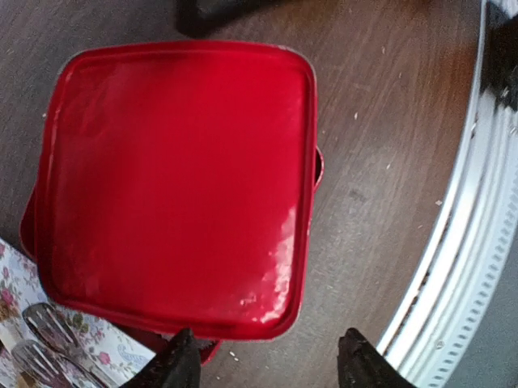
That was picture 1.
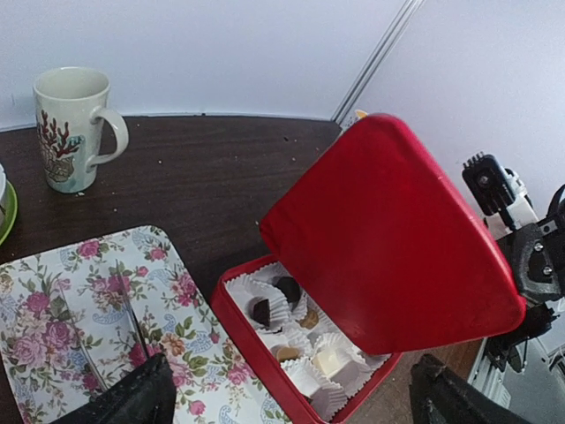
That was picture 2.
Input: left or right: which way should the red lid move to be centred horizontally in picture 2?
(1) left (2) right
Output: 1
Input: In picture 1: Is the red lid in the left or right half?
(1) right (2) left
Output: 2
